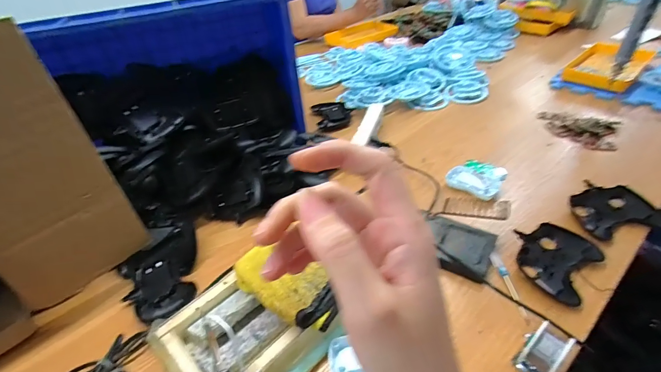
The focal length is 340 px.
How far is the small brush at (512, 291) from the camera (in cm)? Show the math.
Opposite edges: (491, 252), (529, 321)
True span across the line of sight ≈ 10.4 cm
Apparent span = √((529 - 491)² + (321 - 252)²) = 79 px
Depth = focal length × true span / apparent span = 340 × 10.4 / 79 = 44.8 cm
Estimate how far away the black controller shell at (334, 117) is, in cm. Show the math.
Opposite edges: (310, 110), (352, 110)
True span across the line of sight ≈ 10.4 cm
Apparent span = 352 - 310 = 42 px
Depth = focal length × true span / apparent span = 340 × 10.4 / 42 = 84.2 cm
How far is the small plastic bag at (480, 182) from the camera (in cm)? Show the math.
Opposite edges: (448, 171), (499, 191)
True span across the line of sight ≈ 10.2 cm
Apparent span = √((499 - 448)² + (191 - 171)²) = 55 px
Depth = focal length × true span / apparent span = 340 × 10.2 / 55 = 63.1 cm
